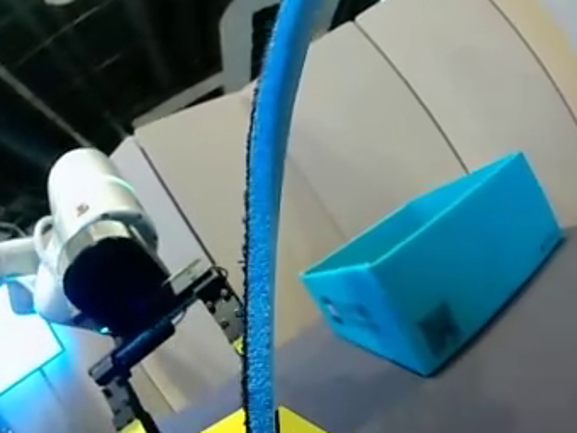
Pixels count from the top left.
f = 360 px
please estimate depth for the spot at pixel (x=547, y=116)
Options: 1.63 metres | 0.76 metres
1.63 metres
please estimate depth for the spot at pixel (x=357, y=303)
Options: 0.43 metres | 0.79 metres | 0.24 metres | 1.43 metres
0.43 metres
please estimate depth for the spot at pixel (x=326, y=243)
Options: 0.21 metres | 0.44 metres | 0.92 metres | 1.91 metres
1.91 metres
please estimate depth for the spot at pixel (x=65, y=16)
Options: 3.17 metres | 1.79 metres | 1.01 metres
3.17 metres
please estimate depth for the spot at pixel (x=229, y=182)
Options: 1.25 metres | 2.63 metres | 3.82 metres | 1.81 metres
1.81 metres
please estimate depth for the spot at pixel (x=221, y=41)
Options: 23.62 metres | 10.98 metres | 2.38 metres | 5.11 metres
5.11 metres
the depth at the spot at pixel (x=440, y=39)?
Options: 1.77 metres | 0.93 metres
1.77 metres
